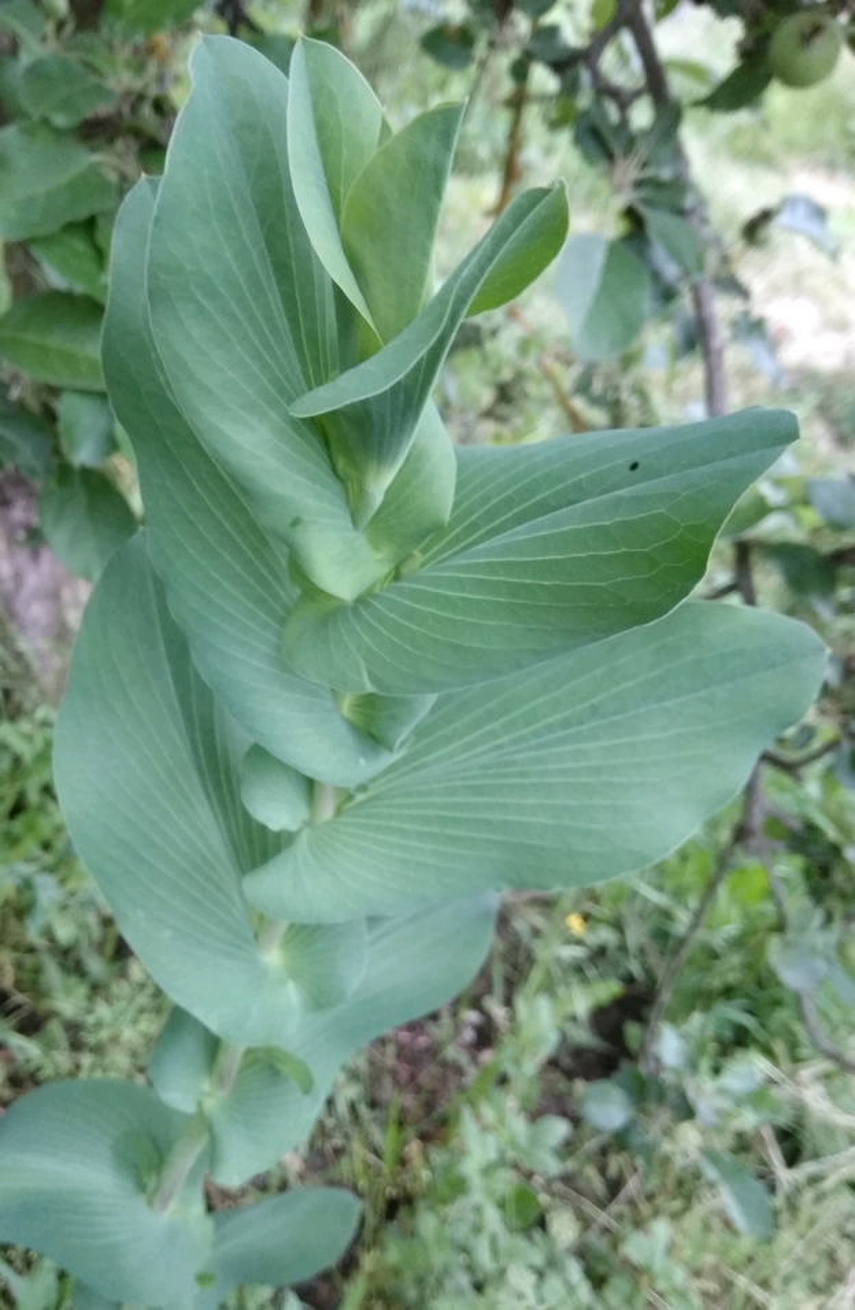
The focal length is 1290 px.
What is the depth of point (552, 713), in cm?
17.5
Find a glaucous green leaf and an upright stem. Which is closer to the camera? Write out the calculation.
Glaucous green leaf: pixel (215, 543), depth ≈ 15.6 cm
Upright stem: pixel (196, 1132), depth ≈ 20.0 cm
Depths: 15.6 < 20.0
Closer to the camera: glaucous green leaf
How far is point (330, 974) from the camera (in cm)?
17.9
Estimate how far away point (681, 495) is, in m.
0.13
